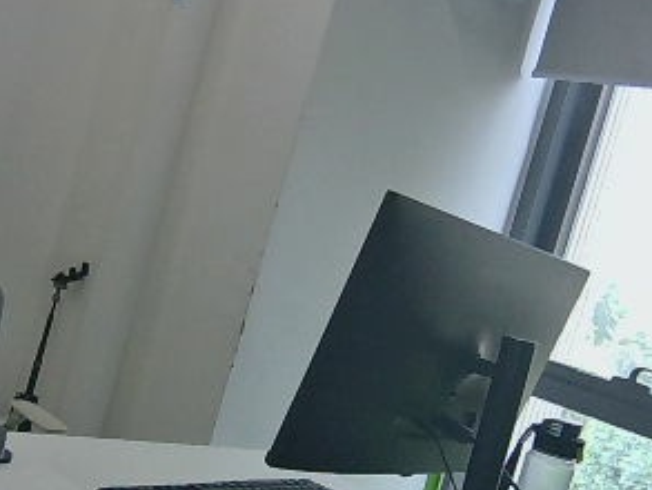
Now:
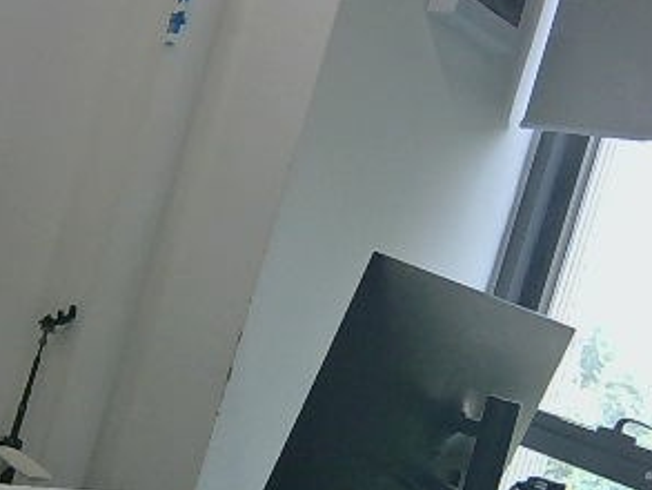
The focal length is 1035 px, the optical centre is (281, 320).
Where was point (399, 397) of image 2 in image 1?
[414, 337]
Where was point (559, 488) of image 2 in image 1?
[575, 430]
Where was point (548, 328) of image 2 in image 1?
[563, 270]
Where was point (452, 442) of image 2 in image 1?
[468, 383]
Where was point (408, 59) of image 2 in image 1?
[419, 7]
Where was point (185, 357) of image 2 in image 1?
[198, 311]
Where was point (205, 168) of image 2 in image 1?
[216, 121]
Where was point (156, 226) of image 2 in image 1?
[167, 180]
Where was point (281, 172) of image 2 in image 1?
[292, 123]
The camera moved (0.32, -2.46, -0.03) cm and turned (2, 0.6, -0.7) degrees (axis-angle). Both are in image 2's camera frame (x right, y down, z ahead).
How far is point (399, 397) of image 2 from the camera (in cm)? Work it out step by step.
In image 1: (414, 337)
Lens distortion: small
Without the rotation = (414, 337) rotated by (-2, -0.6, 0.7) degrees = (403, 375)
Shift in y = 375 - 397 = -22 px
Pixels from centre = 375 - 320 = 55 px
Depth = (focal length * move down - pixels from centre * move ahead) / shift = (1035 * (-2.46) - 55 * (-0.03)) / (-22) = (-2546.1 - (-1.65)) / (-22) = -2544.45 / (-22) = 115.7 cm
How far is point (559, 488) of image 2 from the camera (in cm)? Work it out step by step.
In image 1: (575, 430)
Lens distortion: small
Without the rotation = (575, 430) rotated by (-2, -0.6, 0.7) degrees = (563, 470)
Shift in y = 470 - 488 = -18 px
Pixels from centre = 470 - 320 = 150 px
Depth = (focal length * move down - pixels from centre * move ahead) / shift = (1035 * (-2.46) - 150 * (-0.03)) / (-18) = (-2546.1 - (-4.5)) / (-18) = -2541.6 / (-18) = 141.2 cm
